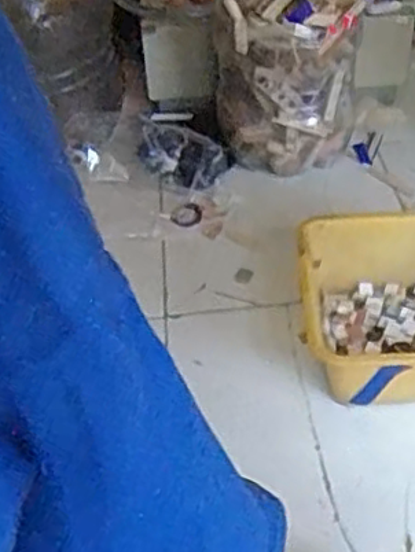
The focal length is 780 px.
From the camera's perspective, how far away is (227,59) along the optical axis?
1227 millimetres

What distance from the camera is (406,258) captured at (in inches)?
42.01

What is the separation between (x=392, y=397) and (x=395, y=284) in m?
0.199

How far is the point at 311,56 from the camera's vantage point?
3.846 ft

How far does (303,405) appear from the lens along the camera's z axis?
100.0 centimetres

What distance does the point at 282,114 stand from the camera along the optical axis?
1240 millimetres

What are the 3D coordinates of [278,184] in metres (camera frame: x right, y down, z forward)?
(0.123, -0.158, 1.329)

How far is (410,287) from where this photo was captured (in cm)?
107.9

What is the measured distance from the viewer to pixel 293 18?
1.124 meters

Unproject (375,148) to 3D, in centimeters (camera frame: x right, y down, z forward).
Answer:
(30.9, -23.4, 139.9)

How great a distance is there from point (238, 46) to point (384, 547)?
2.457ft

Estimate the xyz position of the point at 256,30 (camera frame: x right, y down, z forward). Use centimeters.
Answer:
(7.5, -37.6, 117.0)

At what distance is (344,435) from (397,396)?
0.085 metres

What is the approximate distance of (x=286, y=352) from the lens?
3.501 ft

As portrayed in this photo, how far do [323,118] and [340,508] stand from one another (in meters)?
0.617

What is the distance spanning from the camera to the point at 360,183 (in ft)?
4.298
